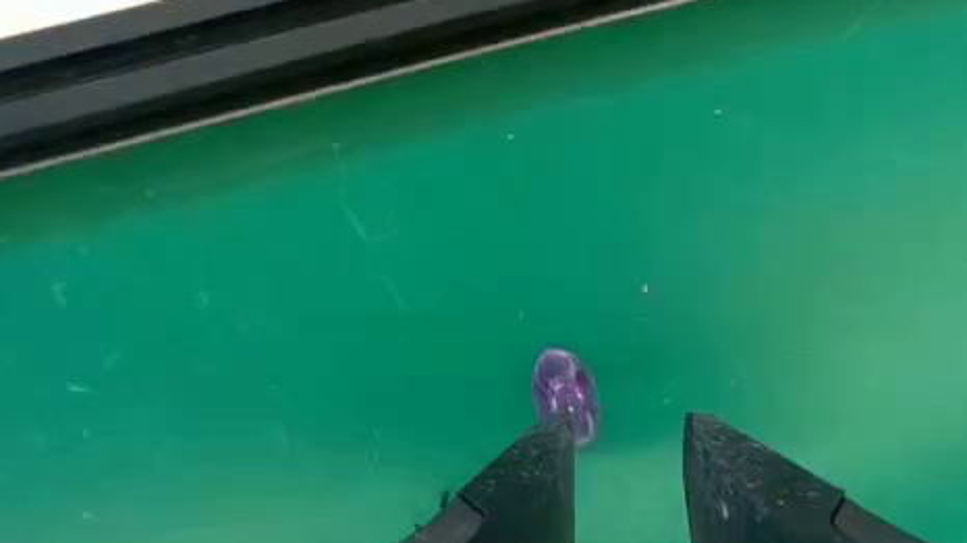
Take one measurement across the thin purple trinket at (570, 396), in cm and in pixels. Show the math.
Actual size ≈ 1.5 cm
Opposite edges: (534, 403), (595, 392)
Size in the image = √((595 − 534)² + (403 − 392)²) = 62 px
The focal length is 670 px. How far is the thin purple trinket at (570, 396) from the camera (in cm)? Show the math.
Distance = focal length × actual size ÷ size in the image = 670 × 1.5 ÷ 62 = 16.2 cm
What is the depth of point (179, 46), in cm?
14.2
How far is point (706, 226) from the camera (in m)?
0.165
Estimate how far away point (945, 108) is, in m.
0.167
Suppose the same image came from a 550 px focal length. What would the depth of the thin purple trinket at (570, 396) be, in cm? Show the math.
Distance = focal length × actual size ÷ size in the image = 550 × 1.5 ÷ 62 = 13.3 cm
